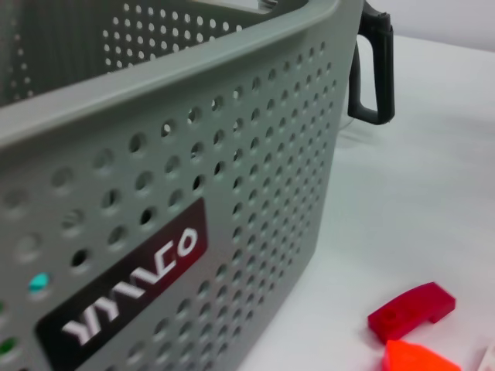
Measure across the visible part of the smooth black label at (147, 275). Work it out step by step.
True size ≈ 5.6 cm
Edge pixels: (46, 353), (206, 231)
Size in the image = sqrt((206 - 46)^2 + (353 - 231)^2) = 201 px
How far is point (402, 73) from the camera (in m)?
0.602
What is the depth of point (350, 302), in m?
0.265
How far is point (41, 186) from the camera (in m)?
0.090
